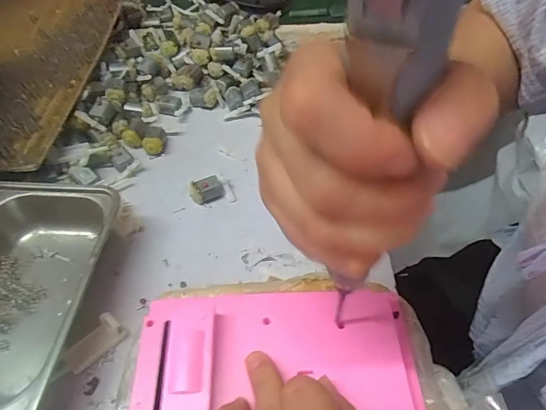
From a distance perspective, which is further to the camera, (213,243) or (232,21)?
(232,21)

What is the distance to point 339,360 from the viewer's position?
0.234 m

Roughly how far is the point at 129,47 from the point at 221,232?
0.278 m

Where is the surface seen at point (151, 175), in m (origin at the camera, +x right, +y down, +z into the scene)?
(-0.117, -0.028, 0.400)

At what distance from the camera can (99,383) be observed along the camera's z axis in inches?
11.03

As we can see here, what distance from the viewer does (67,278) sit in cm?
32.2

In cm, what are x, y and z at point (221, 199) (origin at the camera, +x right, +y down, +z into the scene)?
(-4.7, -0.5, 37.7)

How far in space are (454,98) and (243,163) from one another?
0.293 meters

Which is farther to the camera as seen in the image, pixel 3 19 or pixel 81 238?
pixel 3 19

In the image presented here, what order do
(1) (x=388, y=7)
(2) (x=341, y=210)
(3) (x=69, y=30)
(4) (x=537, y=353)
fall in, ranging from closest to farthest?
(1) (x=388, y=7) → (2) (x=341, y=210) → (4) (x=537, y=353) → (3) (x=69, y=30)

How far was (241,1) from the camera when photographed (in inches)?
22.81

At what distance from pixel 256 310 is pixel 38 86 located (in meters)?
0.334

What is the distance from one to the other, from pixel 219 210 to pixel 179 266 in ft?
0.214

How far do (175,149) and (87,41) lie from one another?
16.0cm

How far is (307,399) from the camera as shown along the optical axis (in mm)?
175

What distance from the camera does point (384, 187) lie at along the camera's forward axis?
0.136m

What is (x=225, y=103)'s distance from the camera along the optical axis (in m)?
0.461

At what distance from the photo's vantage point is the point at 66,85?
0.415 m

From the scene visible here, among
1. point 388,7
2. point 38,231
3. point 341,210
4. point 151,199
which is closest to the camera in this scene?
point 388,7

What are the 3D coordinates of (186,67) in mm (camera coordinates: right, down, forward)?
(-98, -155, 467)

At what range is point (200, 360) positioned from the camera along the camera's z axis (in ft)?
0.712

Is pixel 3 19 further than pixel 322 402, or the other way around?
pixel 3 19

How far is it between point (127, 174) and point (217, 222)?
0.105 metres
